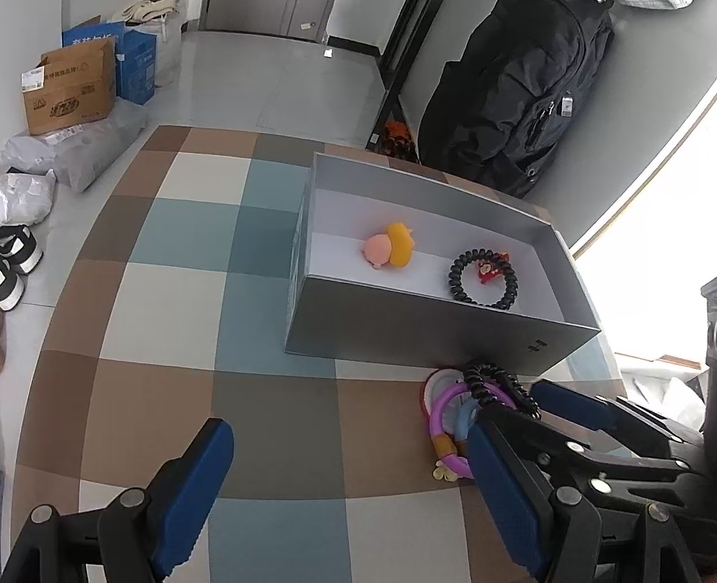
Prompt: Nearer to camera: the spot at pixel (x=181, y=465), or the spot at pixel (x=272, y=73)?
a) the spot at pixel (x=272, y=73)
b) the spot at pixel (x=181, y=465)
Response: b

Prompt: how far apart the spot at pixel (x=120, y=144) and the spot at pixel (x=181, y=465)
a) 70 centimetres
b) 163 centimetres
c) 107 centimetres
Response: c

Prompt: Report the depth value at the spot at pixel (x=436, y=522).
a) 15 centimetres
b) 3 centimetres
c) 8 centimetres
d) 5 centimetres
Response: a

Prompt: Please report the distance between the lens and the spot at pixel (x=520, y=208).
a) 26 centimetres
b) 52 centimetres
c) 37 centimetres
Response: c

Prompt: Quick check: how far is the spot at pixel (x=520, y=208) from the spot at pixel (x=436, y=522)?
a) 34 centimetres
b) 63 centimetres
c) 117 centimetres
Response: a

